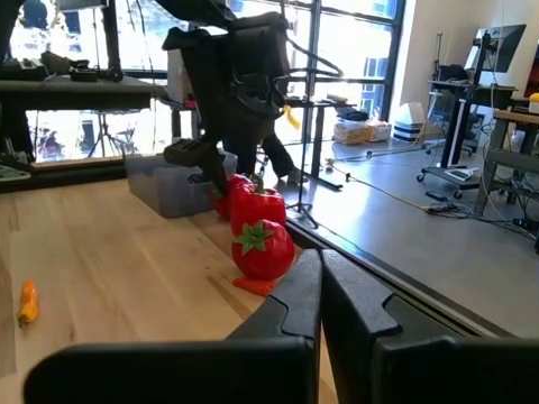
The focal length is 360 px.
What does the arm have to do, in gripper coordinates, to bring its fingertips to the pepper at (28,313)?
left 0.249 m, down 0.152 m and forward 0.173 m
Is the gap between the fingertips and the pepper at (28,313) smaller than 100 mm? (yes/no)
no
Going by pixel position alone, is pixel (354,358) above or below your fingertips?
below
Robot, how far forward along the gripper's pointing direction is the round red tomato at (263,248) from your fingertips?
0.249 m
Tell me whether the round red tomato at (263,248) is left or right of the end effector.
left
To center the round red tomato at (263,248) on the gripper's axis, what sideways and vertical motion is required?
left 0.041 m and down 0.125 m
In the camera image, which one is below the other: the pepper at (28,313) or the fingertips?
the pepper at (28,313)
